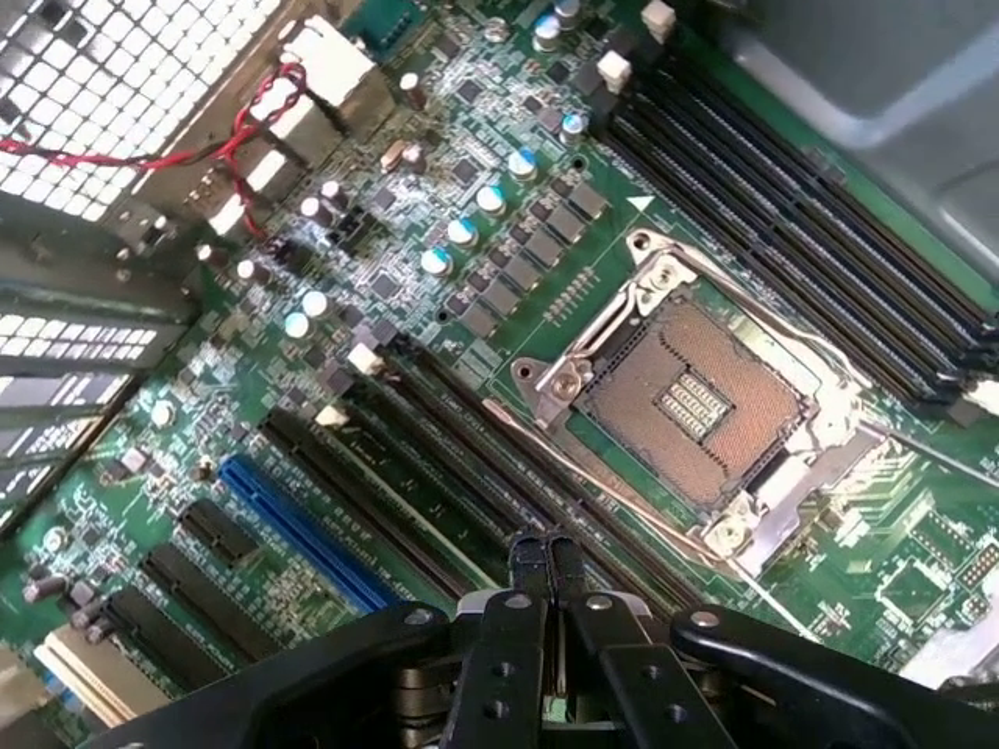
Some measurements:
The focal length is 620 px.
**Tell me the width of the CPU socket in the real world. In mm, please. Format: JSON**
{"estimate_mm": 58}

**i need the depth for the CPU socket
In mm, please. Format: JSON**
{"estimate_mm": 196}

